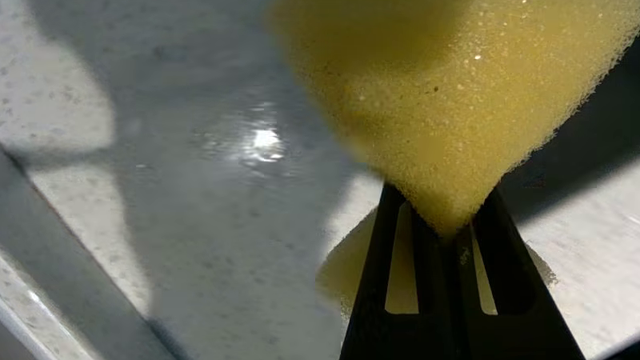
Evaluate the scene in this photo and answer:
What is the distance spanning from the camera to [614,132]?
241mm

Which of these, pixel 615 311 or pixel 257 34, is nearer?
pixel 257 34

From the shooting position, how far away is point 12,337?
0.203 m

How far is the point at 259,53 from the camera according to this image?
0.713 ft

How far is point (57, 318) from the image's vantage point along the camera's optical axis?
8.28 inches

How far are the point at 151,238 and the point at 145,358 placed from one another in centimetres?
5.4

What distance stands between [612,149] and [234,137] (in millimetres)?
180

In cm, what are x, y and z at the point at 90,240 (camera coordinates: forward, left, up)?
(24.0, 9.8, -2.6)

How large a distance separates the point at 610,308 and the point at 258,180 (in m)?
0.193

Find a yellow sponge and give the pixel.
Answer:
[457, 74]

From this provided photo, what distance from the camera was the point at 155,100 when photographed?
0.222 meters

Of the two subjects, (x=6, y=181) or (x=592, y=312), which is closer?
(x=6, y=181)

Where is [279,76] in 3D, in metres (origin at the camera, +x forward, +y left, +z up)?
(0.220, 0.016, 0.043)

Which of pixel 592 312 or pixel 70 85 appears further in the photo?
pixel 592 312

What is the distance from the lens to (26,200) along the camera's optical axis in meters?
0.226

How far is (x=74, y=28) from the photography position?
213 millimetres

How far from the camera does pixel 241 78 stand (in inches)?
8.66

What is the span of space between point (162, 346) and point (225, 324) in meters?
0.031
